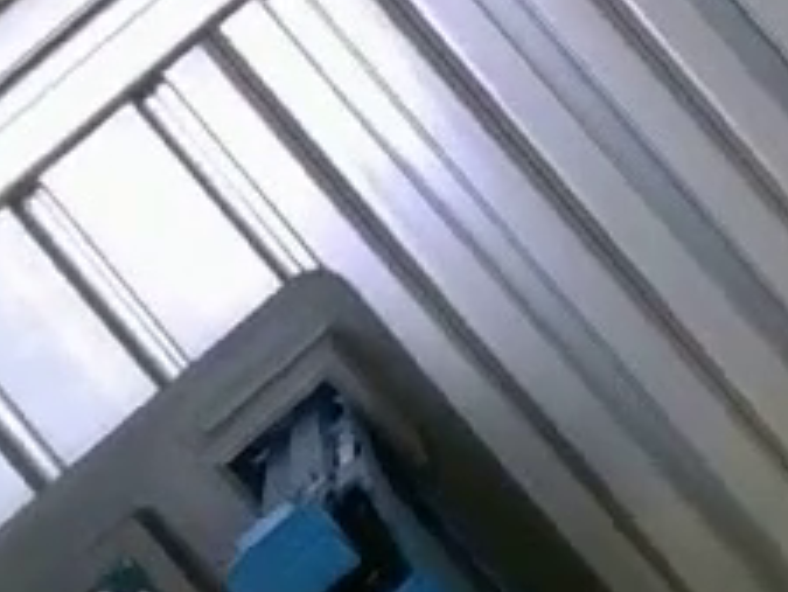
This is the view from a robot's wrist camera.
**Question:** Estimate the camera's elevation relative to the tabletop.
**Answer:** Roughly 0.336 metres.

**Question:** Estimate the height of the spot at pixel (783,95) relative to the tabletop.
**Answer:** Roughly 0.000 metres.

